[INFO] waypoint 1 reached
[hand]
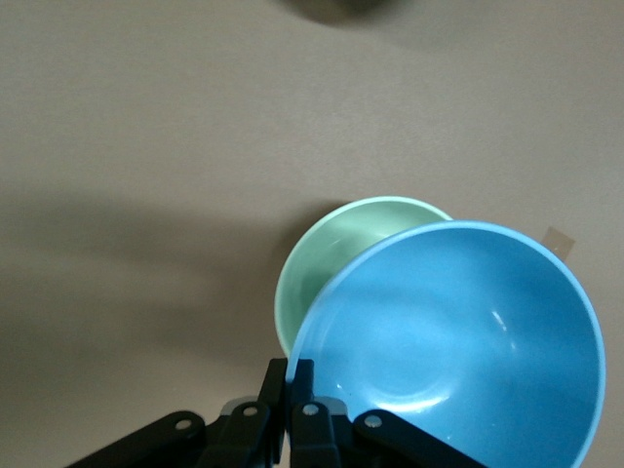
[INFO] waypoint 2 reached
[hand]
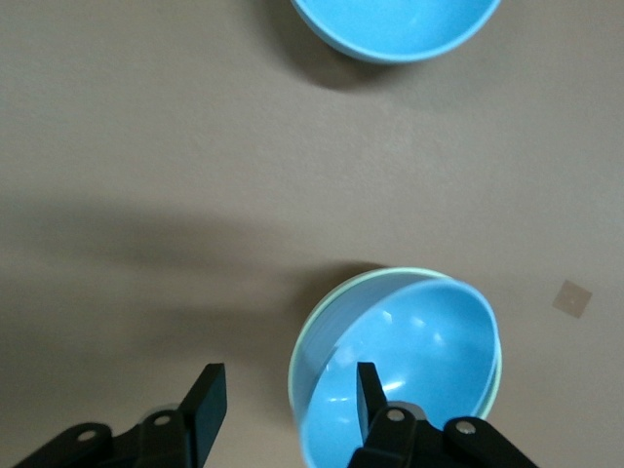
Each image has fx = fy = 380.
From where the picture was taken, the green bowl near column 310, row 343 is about 20.7 centimetres away.
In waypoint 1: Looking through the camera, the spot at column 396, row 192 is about 28.0 centimetres away.
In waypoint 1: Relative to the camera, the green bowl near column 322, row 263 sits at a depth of 26.8 centimetres.
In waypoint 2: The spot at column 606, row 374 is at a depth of 31.9 centimetres.
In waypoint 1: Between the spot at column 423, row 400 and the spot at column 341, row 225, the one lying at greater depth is the spot at column 341, row 225.
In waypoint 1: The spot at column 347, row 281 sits 17.4 centimetres from the camera.
